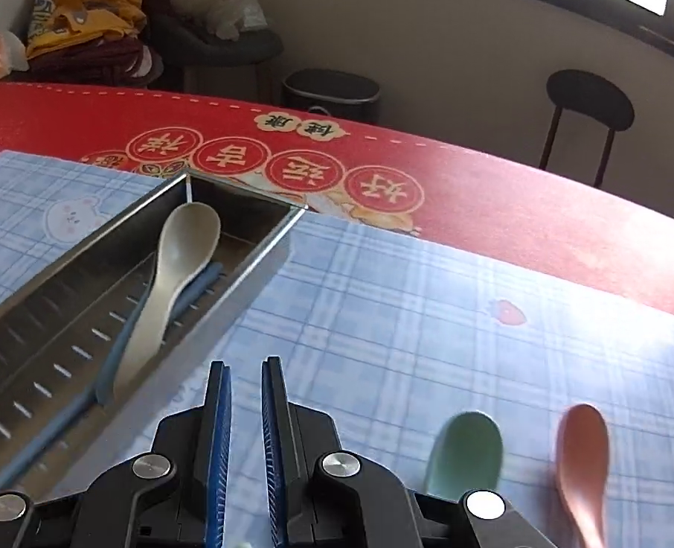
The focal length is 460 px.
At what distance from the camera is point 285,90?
39.54 inches

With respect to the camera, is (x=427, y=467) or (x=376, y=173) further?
(x=376, y=173)

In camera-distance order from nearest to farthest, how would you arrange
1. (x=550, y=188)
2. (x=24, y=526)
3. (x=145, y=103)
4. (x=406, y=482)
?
(x=24, y=526), (x=406, y=482), (x=550, y=188), (x=145, y=103)

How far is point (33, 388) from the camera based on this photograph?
0.637ft

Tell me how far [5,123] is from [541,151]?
3.943 ft

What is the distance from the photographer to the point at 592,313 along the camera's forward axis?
31.0cm

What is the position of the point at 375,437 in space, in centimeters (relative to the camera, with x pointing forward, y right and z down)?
(21.4, 2.1, 7.8)

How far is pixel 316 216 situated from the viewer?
35.0 cm

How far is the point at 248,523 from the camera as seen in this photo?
17.0cm

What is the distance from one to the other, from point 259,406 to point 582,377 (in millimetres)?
202

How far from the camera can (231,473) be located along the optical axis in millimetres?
187

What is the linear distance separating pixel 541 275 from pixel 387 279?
0.426 feet

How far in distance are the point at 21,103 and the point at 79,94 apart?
86mm

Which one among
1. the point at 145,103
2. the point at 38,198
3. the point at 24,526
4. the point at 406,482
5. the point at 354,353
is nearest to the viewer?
the point at 24,526

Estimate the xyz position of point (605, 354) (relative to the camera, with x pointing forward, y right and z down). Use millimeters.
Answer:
(279, 190, 54)

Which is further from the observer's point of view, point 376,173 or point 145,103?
point 145,103

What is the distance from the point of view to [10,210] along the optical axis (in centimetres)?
30.5

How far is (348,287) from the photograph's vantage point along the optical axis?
0.293m

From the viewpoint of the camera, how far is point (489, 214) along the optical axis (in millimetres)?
393

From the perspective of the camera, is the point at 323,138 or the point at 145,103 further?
the point at 145,103

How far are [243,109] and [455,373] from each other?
1.289ft

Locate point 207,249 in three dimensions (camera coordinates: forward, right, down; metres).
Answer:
(0.273, -0.079, -0.015)

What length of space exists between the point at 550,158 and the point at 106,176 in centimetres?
110.8
